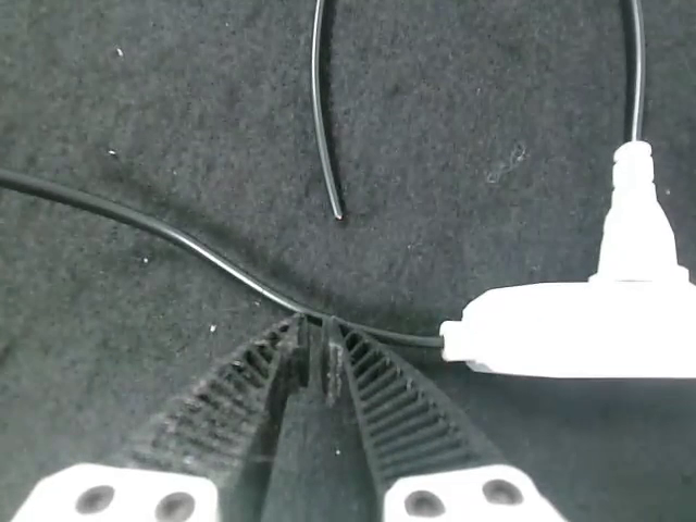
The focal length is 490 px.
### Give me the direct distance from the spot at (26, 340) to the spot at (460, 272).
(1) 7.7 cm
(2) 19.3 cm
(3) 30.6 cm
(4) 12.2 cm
(4) 12.2 cm

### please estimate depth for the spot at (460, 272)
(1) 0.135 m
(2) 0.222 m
(1) 0.135 m

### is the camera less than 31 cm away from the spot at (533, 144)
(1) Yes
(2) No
(1) Yes

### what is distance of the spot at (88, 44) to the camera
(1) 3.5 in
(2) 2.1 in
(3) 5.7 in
(3) 5.7 in

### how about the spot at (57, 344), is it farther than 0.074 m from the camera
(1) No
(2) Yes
(2) Yes

